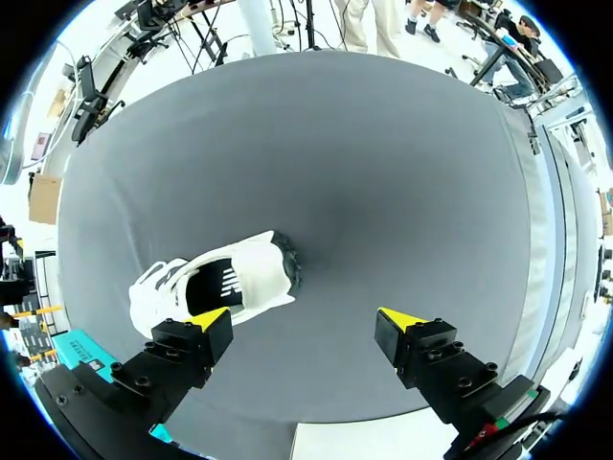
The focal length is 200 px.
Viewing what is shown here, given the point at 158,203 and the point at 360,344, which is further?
the point at 158,203

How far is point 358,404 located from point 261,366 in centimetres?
17.4

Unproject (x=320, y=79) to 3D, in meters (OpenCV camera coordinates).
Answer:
(0.026, -0.257, 0.261)

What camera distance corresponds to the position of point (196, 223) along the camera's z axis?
263 mm

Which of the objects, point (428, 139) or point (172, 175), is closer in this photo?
point (428, 139)

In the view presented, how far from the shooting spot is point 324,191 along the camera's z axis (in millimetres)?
253

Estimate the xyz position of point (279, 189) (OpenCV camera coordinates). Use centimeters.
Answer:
(-3.3, -5.9, 25.7)

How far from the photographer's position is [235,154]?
263mm

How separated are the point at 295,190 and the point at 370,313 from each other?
18.9 cm

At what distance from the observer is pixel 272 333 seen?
250 millimetres

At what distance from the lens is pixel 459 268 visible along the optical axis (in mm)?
234

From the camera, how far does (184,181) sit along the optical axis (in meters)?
0.268

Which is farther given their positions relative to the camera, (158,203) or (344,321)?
(158,203)

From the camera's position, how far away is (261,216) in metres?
0.257

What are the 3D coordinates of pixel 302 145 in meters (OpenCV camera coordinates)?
(-0.004, -0.123, 0.257)

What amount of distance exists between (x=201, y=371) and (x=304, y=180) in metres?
0.235

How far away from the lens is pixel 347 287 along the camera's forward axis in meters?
0.246

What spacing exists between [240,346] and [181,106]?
434 millimetres

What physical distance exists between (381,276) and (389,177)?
0.430 ft

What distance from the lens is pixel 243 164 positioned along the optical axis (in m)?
0.262

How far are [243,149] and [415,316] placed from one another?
13.36 inches
